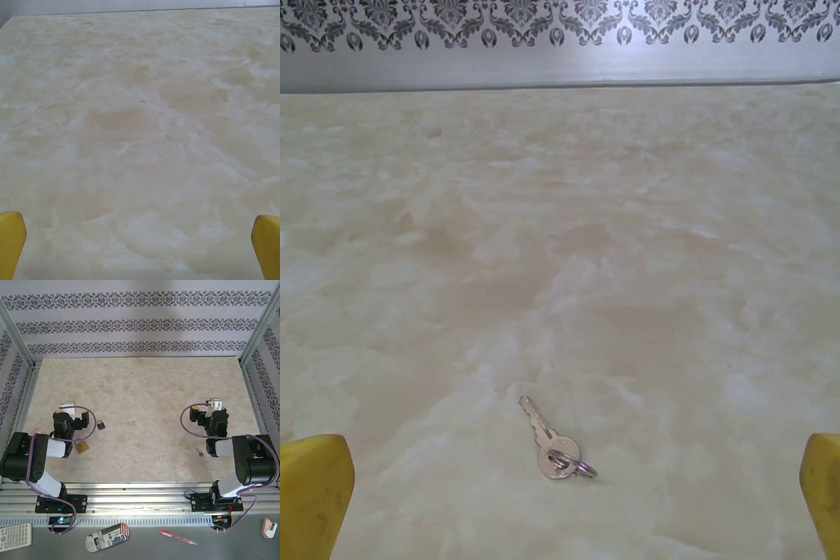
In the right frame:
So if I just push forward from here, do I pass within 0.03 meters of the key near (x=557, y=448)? no
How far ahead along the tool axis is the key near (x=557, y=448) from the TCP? 2.6 inches
